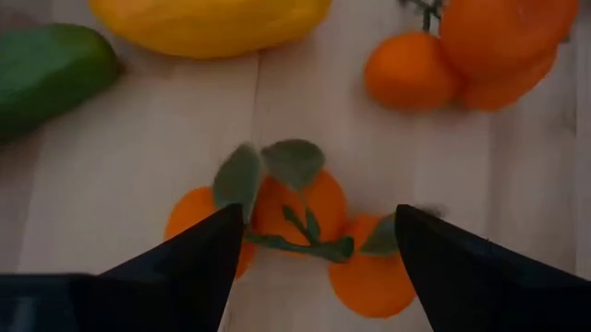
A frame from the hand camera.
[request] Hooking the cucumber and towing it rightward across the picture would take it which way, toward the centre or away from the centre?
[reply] toward the centre
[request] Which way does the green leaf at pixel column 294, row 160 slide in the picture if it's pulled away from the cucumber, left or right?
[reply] right
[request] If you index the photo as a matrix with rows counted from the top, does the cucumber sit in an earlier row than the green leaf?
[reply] yes
